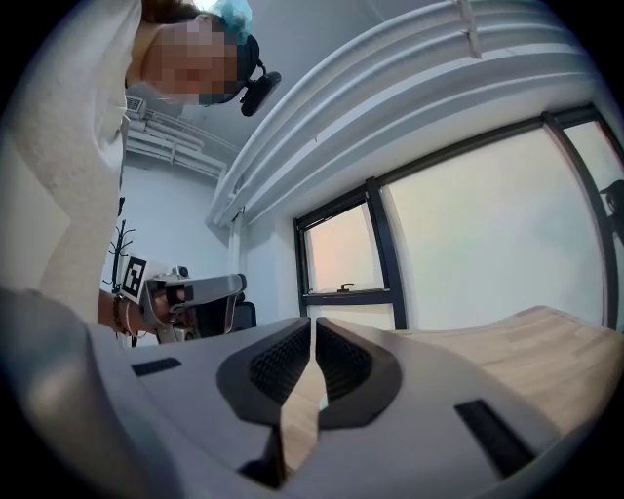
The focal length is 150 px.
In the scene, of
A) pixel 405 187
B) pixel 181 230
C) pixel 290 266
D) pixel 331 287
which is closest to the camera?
pixel 405 187

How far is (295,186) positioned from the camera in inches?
53.66

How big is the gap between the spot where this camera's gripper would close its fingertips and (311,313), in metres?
1.48

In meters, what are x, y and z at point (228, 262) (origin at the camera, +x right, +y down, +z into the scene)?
(-1.077, 0.241, 1.773)

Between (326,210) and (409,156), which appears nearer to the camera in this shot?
(409,156)

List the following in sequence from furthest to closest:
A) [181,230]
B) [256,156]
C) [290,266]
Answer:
[256,156] > [181,230] > [290,266]

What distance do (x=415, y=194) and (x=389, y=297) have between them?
772 mm

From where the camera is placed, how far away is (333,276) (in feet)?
4.39

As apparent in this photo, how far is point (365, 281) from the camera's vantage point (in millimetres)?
1125

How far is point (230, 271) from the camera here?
169.3 centimetres

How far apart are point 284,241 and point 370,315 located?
105.7 centimetres

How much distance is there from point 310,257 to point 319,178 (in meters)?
0.80

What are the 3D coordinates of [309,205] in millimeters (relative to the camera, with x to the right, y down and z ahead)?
(-15, -394, 1448)

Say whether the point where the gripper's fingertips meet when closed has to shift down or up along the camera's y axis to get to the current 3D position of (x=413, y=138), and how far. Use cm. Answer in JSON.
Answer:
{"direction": "up", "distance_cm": 71.5}

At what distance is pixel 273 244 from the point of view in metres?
1.48

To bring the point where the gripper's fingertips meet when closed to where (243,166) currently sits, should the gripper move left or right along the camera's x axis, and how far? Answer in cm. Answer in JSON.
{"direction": "left", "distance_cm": 55.4}

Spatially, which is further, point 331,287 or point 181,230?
point 181,230

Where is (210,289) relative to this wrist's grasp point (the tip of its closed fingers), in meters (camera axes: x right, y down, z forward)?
(-0.123, 0.006, 0.057)

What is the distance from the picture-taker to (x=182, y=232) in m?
1.65

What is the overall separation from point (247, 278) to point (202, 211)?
123.6 cm

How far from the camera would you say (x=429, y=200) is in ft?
2.79

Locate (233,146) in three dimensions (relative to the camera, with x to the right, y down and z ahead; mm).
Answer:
(-1189, -1500, 1863)

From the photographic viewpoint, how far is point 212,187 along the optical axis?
2.09 meters

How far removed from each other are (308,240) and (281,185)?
2.132ft

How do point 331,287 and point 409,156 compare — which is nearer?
point 409,156

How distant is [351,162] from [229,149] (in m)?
2.25

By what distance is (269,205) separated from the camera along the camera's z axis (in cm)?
167.6
